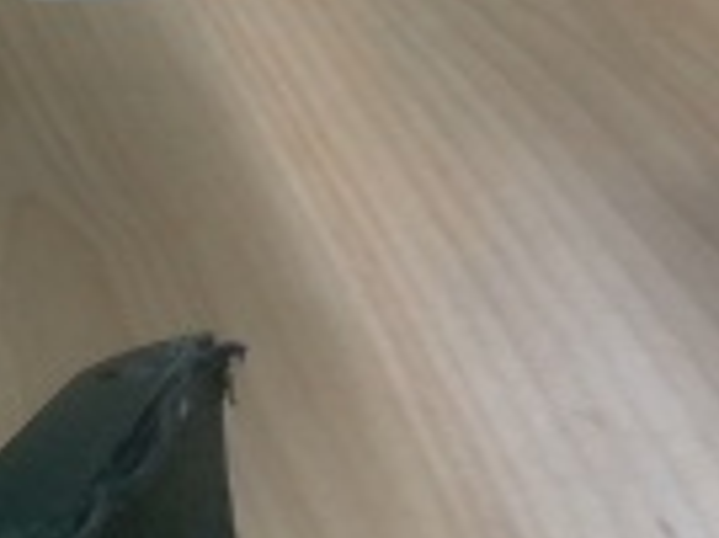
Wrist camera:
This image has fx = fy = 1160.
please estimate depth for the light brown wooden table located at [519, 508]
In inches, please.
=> 7.8
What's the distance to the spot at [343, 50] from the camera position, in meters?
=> 0.274
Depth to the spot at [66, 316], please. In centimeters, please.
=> 23.8
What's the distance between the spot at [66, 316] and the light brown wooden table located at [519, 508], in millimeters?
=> 99
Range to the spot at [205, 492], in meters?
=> 0.097
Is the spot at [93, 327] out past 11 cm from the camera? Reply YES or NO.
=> YES
